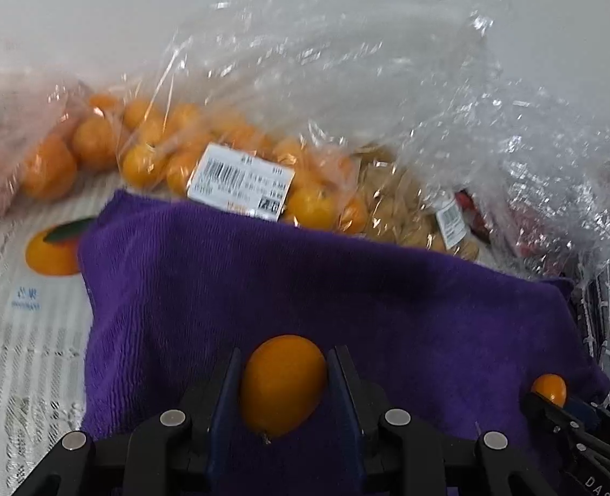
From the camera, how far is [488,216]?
239 mm

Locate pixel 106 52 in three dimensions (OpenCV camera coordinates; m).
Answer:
(-0.147, -0.153, 0.189)

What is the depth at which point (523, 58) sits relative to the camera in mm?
268

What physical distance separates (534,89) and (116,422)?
339mm

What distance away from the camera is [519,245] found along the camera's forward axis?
0.27m

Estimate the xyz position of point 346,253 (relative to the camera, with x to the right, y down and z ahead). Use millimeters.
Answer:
(21, 3, 174)

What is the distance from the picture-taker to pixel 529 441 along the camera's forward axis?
0.17m

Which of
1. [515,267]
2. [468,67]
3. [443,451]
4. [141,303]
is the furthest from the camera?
[515,267]

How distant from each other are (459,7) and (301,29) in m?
0.11

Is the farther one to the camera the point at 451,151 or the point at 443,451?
the point at 451,151

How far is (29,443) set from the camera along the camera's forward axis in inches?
3.35

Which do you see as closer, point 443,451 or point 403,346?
point 443,451

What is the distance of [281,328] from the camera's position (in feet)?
0.53

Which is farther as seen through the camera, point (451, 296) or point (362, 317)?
point (451, 296)

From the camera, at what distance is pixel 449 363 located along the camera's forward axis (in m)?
0.19

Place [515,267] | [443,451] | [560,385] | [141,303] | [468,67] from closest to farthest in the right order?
1. [443,451]
2. [141,303]
3. [560,385]
4. [468,67]
5. [515,267]

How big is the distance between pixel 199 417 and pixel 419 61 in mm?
271

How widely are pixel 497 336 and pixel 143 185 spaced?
269mm

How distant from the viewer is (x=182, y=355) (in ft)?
0.41

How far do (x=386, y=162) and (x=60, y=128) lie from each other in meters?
0.23

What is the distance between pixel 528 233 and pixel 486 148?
9.4 centimetres

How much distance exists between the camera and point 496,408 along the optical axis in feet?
0.58

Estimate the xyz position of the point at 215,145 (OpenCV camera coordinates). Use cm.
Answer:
(-5.4, -6.4, 19.4)
